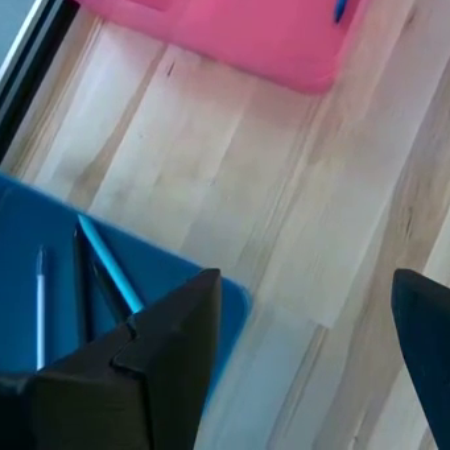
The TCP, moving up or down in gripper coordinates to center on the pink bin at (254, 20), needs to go 89 millimeters up.
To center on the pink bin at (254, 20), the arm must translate left.
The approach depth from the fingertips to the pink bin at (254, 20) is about 306 millimeters.
